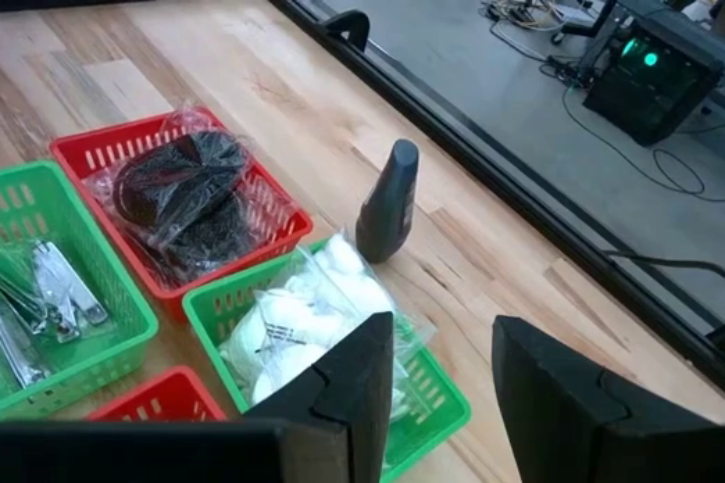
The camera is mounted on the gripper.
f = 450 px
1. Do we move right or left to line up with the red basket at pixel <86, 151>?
left
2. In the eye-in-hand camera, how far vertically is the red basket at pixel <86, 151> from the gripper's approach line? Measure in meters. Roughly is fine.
0.01 up
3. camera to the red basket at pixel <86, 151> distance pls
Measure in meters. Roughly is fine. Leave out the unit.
0.32
